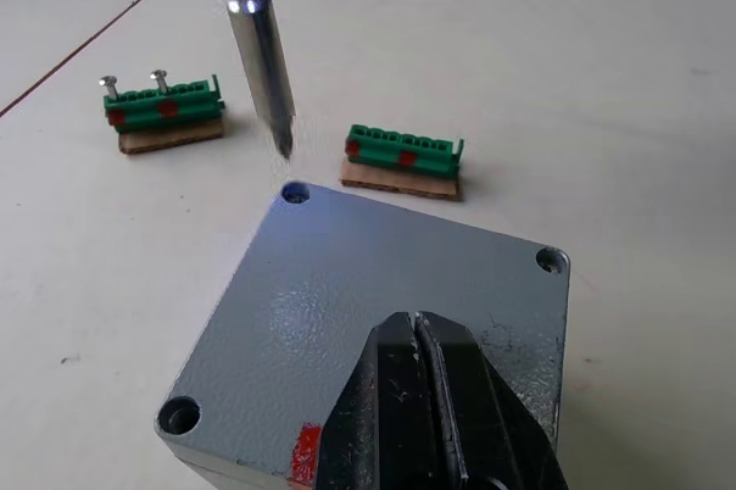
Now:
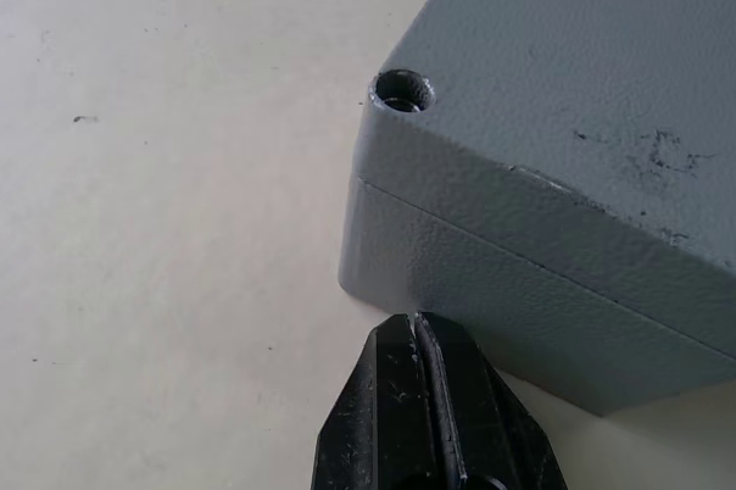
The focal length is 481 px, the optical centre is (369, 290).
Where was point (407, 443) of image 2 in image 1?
on the gripper
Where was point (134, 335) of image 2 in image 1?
out of view
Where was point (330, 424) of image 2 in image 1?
on the gripper
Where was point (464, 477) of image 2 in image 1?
on the gripper
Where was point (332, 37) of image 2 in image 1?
hidden
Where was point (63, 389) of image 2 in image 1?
out of view
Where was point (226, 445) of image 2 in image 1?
out of view
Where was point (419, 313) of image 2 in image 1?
on the gripper
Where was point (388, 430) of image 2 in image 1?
on the gripper
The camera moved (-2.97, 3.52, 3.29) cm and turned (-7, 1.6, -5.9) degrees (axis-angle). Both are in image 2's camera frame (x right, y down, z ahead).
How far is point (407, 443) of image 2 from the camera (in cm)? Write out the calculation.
In image 1: it moves with the camera, so can't triangulate
Estimated depth ≈ 6.1 cm
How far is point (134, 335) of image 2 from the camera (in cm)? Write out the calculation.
In image 1: out of view, so can't triangulate
Estimated depth ≈ 10.0 cm
